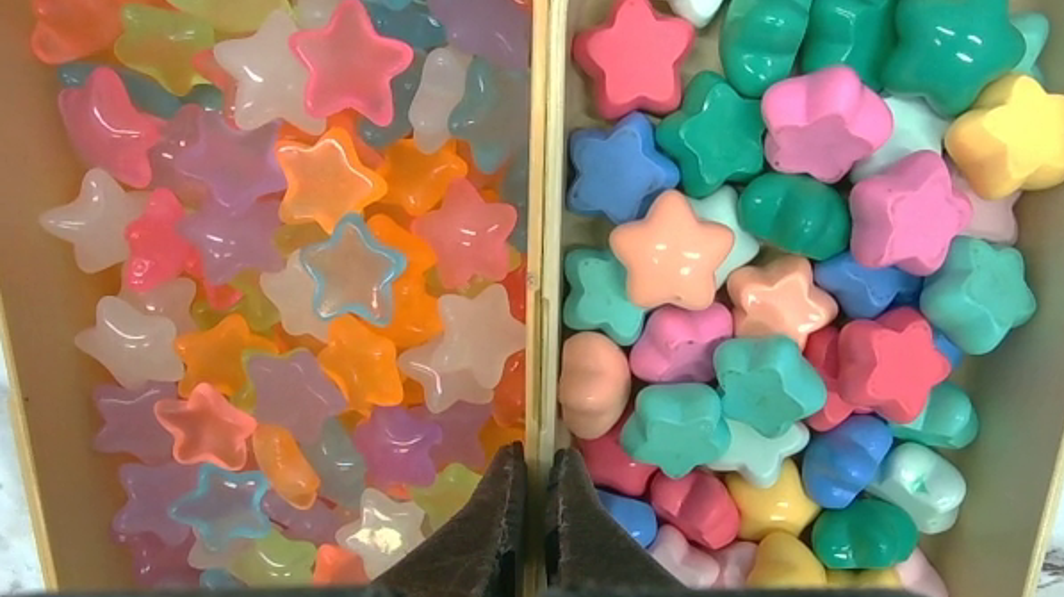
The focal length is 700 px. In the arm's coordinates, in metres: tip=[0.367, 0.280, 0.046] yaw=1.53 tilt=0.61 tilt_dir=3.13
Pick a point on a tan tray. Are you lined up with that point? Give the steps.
Tan tray: at (1023, 385)
Going straight down, the gripper lands at: (550, 450)
Gap right in the image ≈ 0.098 m
Gap up in the image ≈ 0.016 m
Image right, in the arm's axes = (cos(yaw), sin(yaw)) = (cos(1.53), sin(1.53)) = (0.041, 0.999)
Image up, in the arm's axes = (-sin(yaw), cos(yaw)) = (-0.999, 0.041)
Move = gap right * image right + gap up * image up = 0.098 * (0.041, 0.999) + 0.016 * (-0.999, 0.041) = (-0.012, 0.099) m
Goal = tip + move = (0.367, 0.280) + (-0.012, 0.099) = (0.355, 0.379) m
Length of the move = sqrt((-0.012)^2 + 0.099^2) = 0.100 m
Lined up (within 0.02 m)? 0.100 >= 0.02, so no
